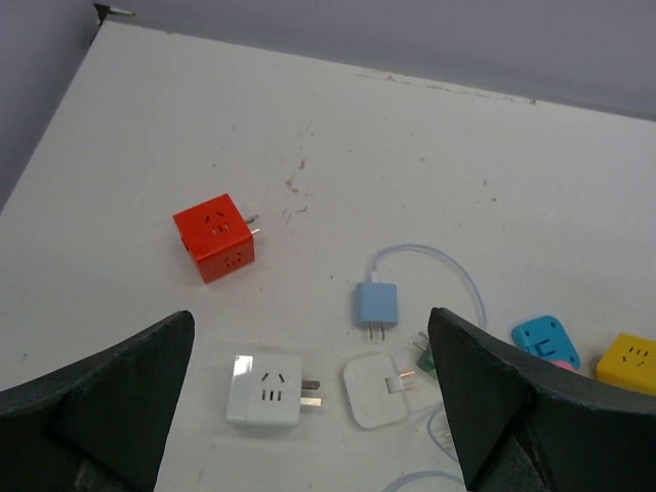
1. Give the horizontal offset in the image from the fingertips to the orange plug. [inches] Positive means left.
+4.1
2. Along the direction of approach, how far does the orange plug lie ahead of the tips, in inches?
7.2
